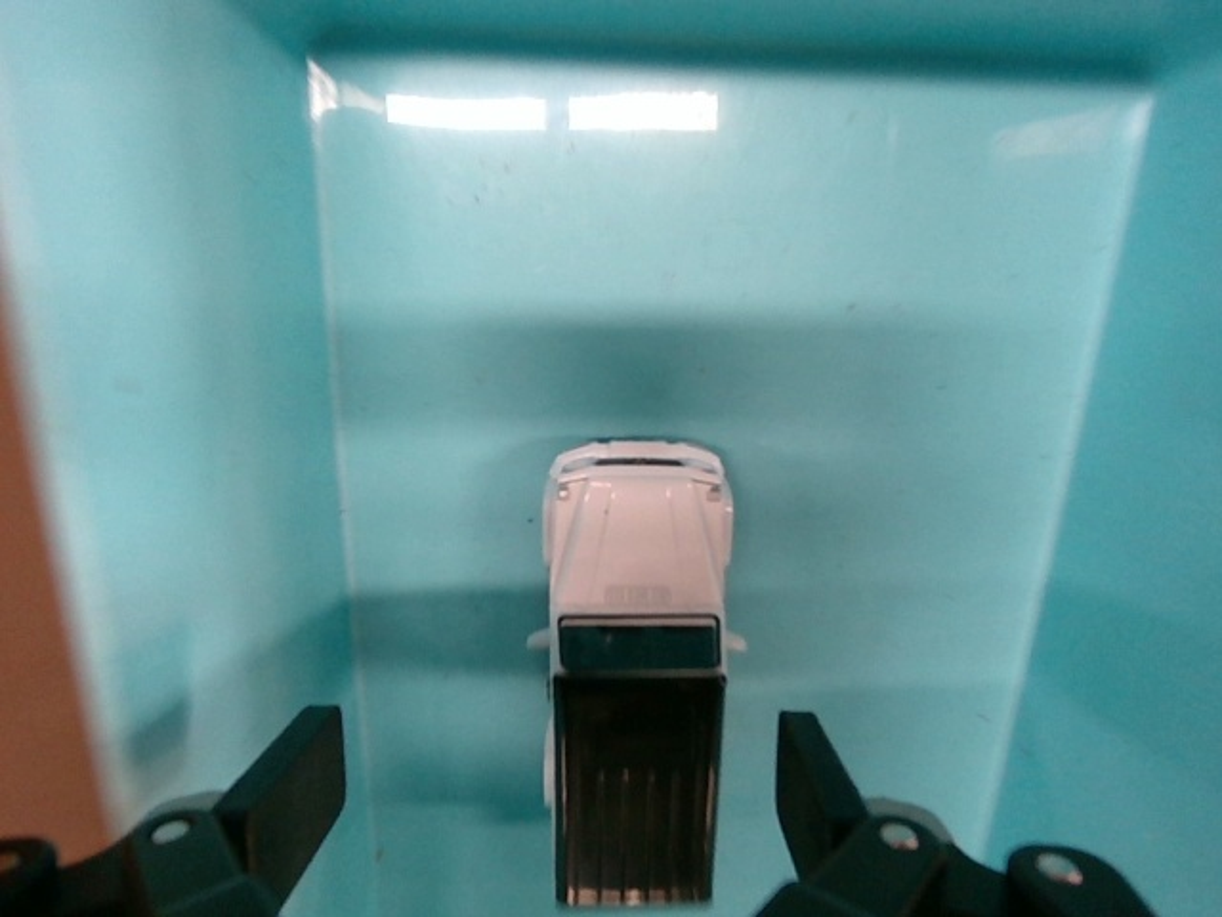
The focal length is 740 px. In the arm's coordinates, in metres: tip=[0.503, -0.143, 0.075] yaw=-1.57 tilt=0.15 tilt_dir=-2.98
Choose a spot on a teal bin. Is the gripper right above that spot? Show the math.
Teal bin: at (350, 258)
Spot straight below the gripper: (567, 710)
Gap right in the picture ≈ -0.058 m
Gap up in the picture ≈ 0.102 m
Picture right, in the arm's axes = (cos(yaw), sin(yaw)) = (cos(-1.57), sin(-1.57)) = (0.001, -1.000)
Picture up, in the arm's axes = (-sin(yaw), cos(yaw)) = (1.000, 0.001)
Move = gap right × picture right + gap up × picture up = -0.058 × (0.001, -1.000) + 0.102 × (1.000, 0.001) = (0.102, 0.058) m
Target = tip + move = (0.503, -0.143) + (0.102, 0.058) = (0.605, -0.085) m
Distance to move = √(0.102² + 0.058²) = 0.117 m
Lined up (within 0.02 m)? 0.117 ≥ 0.02, so no
